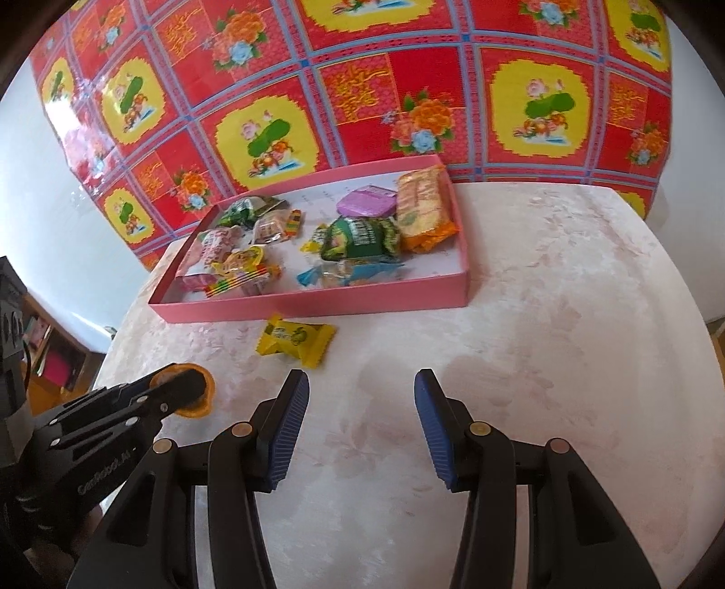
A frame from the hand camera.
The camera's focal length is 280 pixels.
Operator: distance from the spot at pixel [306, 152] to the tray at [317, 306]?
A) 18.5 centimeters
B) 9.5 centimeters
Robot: A
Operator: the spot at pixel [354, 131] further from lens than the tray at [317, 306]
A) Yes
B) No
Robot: A
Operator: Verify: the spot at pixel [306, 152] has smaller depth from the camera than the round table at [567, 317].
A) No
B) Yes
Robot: A
